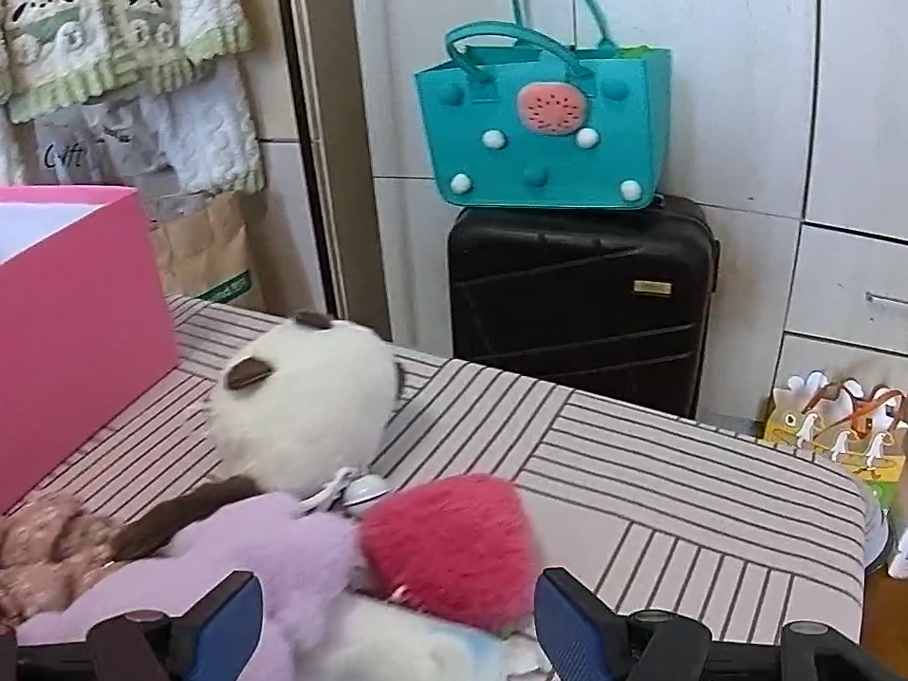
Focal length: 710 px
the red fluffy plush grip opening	5.1 centimetres
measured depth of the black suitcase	83.5 centimetres
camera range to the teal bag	75.7 centimetres
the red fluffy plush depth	22.1 centimetres
